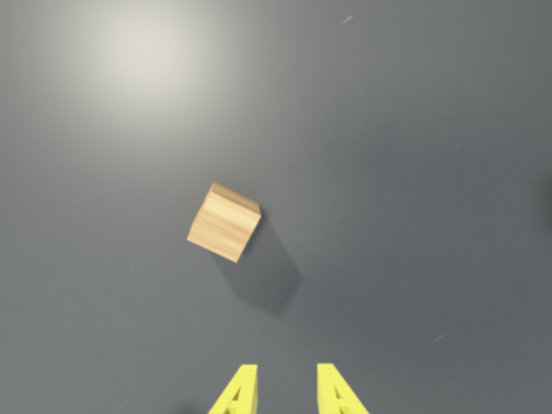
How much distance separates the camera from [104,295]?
295 millimetres

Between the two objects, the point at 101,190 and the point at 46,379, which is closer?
the point at 101,190

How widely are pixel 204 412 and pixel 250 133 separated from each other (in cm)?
18.8

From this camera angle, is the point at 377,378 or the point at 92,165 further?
the point at 377,378

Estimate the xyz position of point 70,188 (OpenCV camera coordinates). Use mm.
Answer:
(-118, -10, 279)

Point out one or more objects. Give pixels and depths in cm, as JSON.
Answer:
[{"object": "block", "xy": [225, 222], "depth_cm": 26.0}]

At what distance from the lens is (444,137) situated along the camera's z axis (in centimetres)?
28.9

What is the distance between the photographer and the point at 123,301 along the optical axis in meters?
0.297

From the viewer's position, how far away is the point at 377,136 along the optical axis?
28.6cm

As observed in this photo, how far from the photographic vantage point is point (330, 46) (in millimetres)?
272

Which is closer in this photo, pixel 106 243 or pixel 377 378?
pixel 106 243

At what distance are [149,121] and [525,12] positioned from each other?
0.222 meters

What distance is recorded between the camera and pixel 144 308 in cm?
29.9

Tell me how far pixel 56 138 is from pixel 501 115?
0.848 ft

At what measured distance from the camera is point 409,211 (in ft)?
0.979

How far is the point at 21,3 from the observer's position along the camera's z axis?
25.6 cm

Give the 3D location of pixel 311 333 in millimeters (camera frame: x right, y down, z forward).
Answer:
(23, 83, 312)

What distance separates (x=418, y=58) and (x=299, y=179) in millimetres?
97
